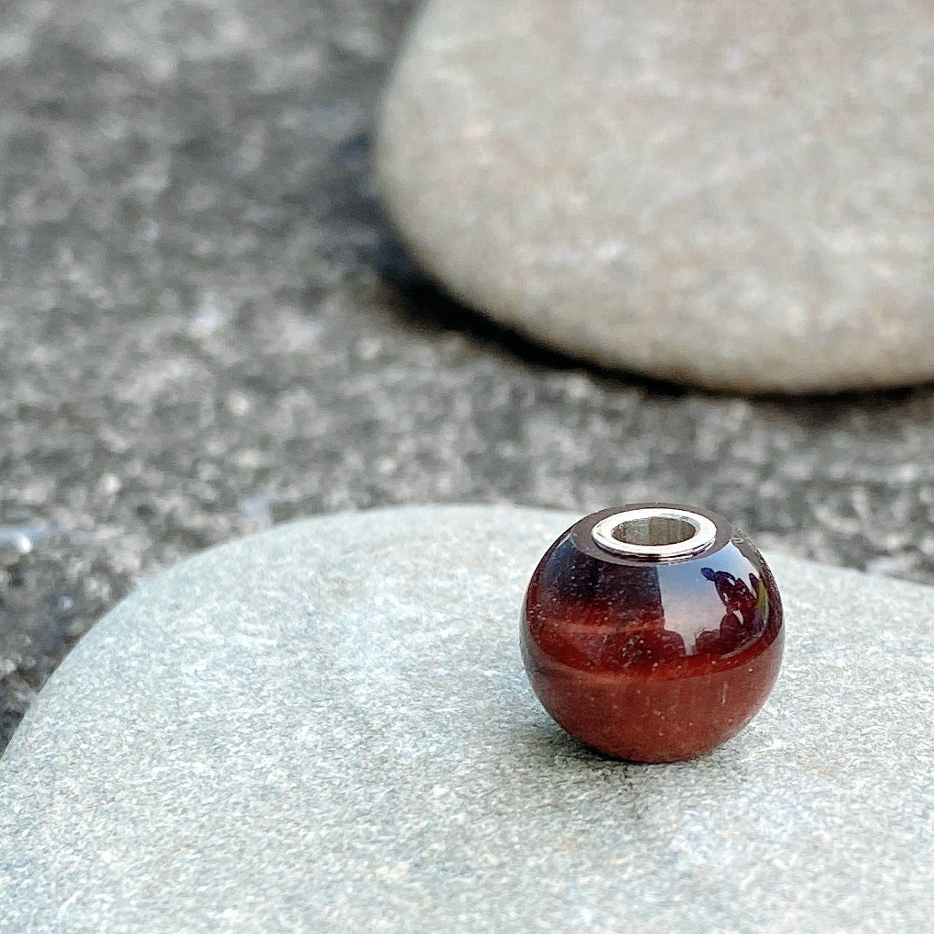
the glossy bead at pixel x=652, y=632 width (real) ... 1.4 cm.
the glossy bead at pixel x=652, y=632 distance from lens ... 12.8 cm.
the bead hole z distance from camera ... 13.3 cm.
